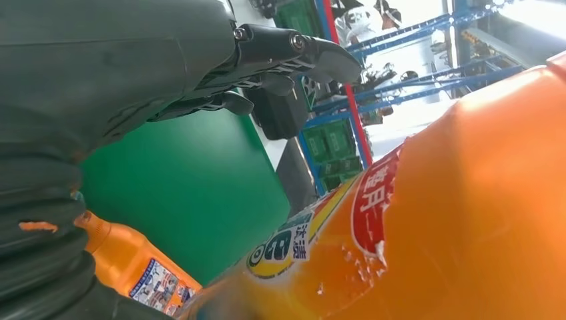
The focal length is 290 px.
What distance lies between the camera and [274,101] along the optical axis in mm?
784

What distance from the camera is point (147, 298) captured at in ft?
1.003
